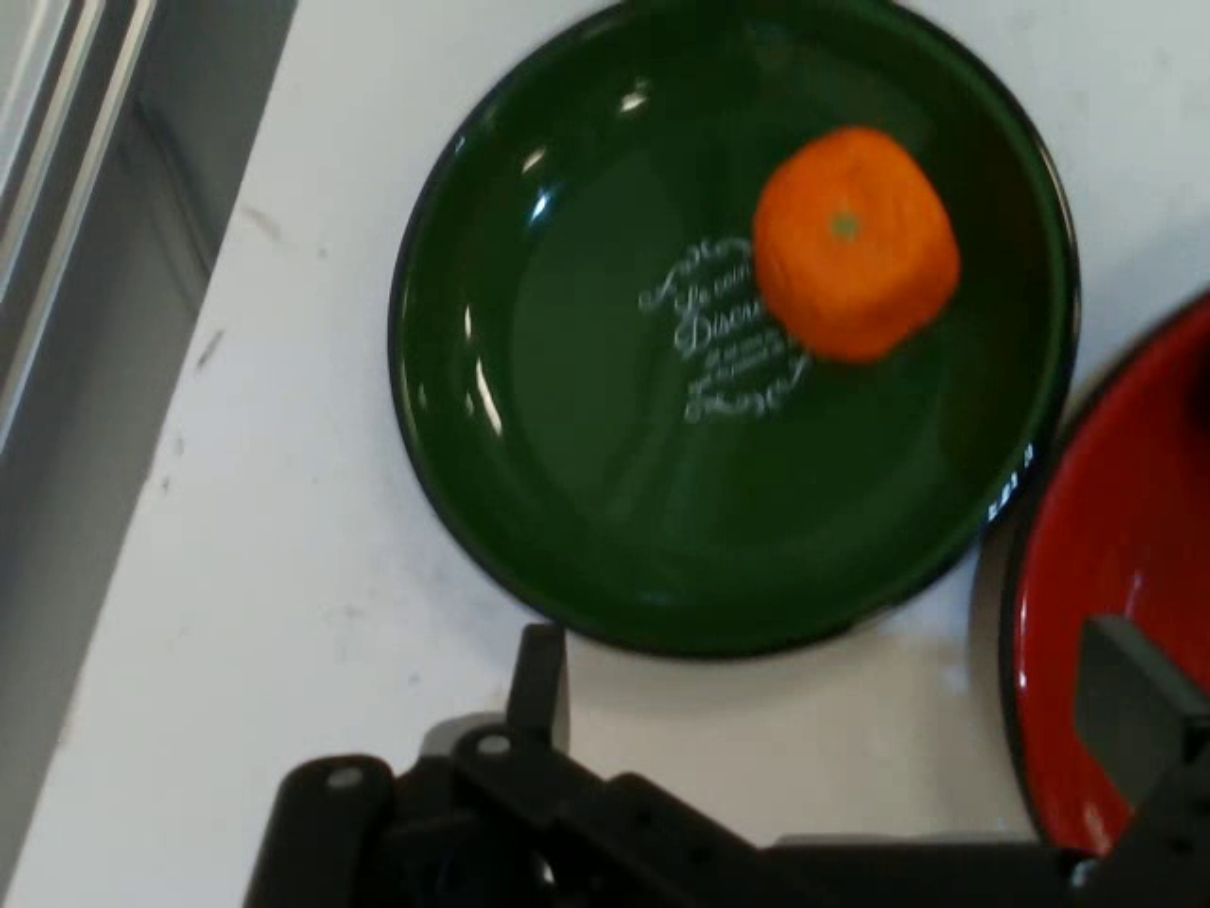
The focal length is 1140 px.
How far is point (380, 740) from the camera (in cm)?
40.6
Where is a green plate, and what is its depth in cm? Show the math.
Location: (687, 487)
Edge pixels: (390, 328), (1074, 328)
Apparent size = 1074 − 390 = 684 px
Actual size ≈ 22.3 cm
Depth = focal length × actual size ÷ apparent size = 1140 × 22.3 ÷ 684 = 37.2 cm
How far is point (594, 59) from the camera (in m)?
0.407
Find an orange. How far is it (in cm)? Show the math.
Location: (855, 246)
Edge pixels: (788, 161), (913, 332)
Apparent size = √((913 − 788)² + (332 − 161)²) = 212 px
Actual size ≈ 6.6 cm
Depth = focal length × actual size ÷ apparent size = 1140 × 6.6 ÷ 212 = 35.5 cm
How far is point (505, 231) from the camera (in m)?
0.420
